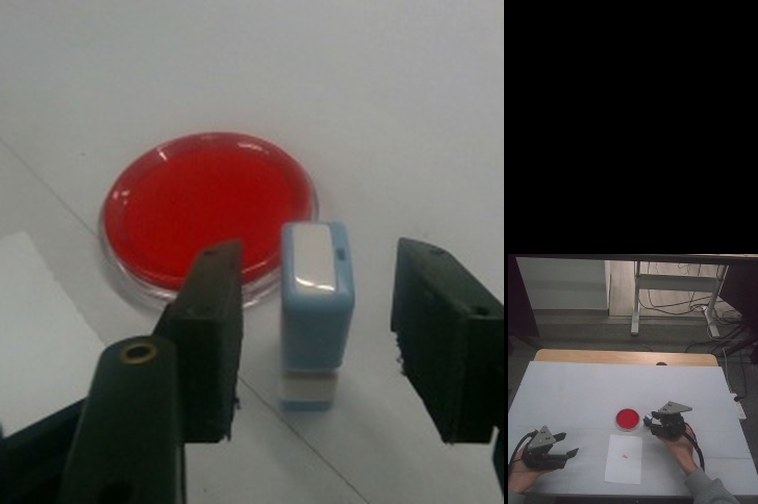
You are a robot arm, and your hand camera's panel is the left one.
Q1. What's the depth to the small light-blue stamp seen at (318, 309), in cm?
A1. 8.6 centimeters

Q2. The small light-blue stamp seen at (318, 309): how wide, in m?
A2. 0.013 meters

